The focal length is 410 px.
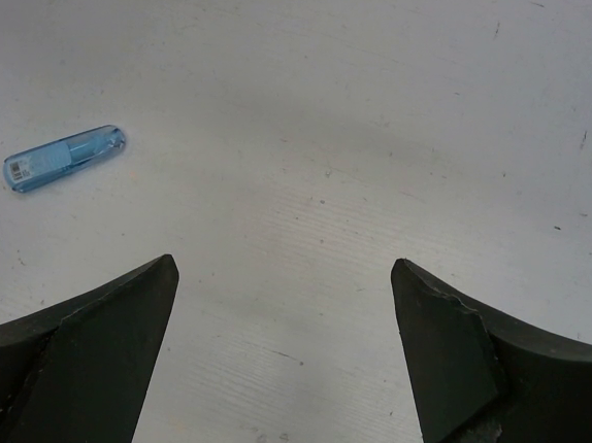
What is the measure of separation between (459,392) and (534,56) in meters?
0.301

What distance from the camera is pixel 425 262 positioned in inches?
10.92

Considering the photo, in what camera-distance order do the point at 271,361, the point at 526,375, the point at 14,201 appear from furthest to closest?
1. the point at 14,201
2. the point at 271,361
3. the point at 526,375

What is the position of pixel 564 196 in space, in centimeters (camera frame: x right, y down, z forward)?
(19.0, -1.8, 28.1)

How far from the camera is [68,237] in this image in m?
0.287

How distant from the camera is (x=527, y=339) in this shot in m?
0.076

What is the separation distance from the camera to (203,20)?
30.9cm

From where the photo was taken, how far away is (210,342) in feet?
0.896

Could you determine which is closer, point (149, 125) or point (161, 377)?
point (161, 377)

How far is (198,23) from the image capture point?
30.9 cm

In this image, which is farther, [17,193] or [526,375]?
[17,193]

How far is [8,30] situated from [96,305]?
32.4 centimetres

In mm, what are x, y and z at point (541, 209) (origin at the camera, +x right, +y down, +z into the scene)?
(173, -8, 280)

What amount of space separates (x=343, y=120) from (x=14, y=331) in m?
0.252

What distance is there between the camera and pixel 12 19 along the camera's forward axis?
1.028ft

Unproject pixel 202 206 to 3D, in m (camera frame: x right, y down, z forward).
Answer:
(-0.066, -0.011, 0.287)

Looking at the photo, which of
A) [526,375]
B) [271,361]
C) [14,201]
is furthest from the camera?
[14,201]

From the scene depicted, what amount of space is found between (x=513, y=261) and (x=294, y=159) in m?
0.168

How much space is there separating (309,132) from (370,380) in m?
0.177

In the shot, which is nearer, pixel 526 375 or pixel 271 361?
pixel 526 375

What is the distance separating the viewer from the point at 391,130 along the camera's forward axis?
0.959 ft

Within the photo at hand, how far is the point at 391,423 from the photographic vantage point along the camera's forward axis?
26.2cm

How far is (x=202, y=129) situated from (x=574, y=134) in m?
0.271
